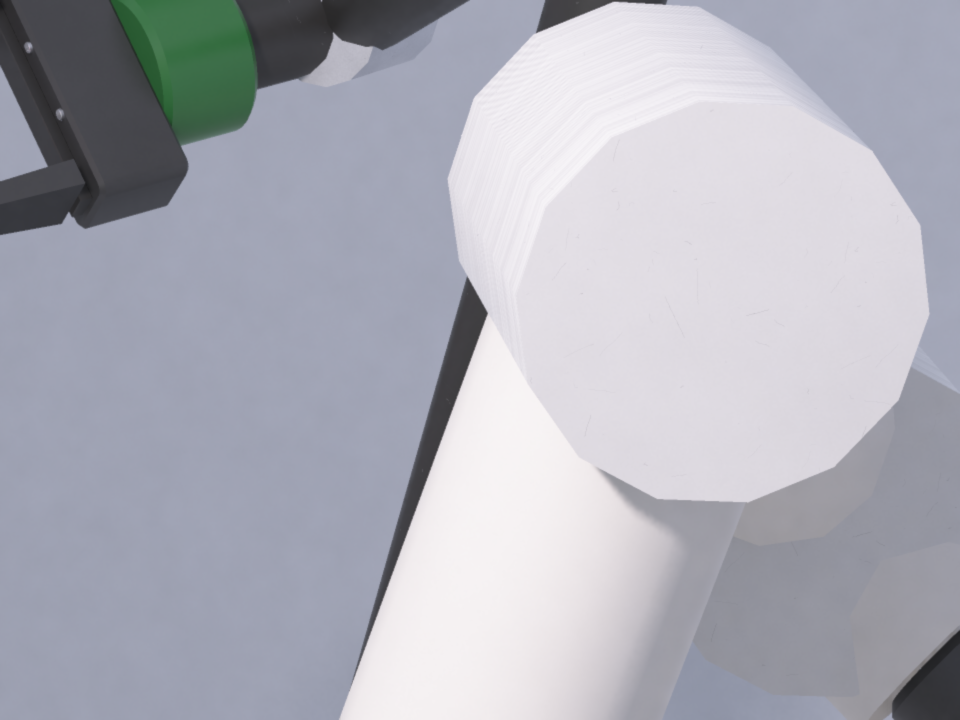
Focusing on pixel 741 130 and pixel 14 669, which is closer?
pixel 741 130

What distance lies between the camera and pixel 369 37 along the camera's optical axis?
1863 millimetres

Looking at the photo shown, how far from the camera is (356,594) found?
148.47 inches

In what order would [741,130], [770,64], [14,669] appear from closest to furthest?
1. [741,130]
2. [770,64]
3. [14,669]

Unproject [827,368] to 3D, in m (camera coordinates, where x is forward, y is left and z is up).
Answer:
(1.027, -0.084, -0.002)

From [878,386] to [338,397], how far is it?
2706mm

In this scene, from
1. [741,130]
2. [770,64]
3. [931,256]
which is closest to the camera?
[741,130]

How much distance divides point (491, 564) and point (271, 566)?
2.738 meters

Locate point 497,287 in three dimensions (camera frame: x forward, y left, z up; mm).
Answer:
(1044, -4, 18)

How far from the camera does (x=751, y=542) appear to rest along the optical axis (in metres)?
1.167

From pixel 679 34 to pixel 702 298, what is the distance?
89 millimetres

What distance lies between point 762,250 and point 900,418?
16.1 cm

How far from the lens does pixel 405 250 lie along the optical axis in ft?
12.068

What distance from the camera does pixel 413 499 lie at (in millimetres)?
1649

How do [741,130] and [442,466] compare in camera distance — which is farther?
[442,466]

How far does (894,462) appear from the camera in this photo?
1167 mm

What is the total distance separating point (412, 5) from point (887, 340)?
79.6cm

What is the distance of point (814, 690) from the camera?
1184mm

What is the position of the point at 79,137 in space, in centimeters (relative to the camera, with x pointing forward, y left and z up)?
(181.1, 17.1, 9.5)

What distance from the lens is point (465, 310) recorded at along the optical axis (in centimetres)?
162.2

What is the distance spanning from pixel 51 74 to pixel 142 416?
1970mm

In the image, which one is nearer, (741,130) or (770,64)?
(741,130)

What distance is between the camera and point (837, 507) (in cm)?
116.0
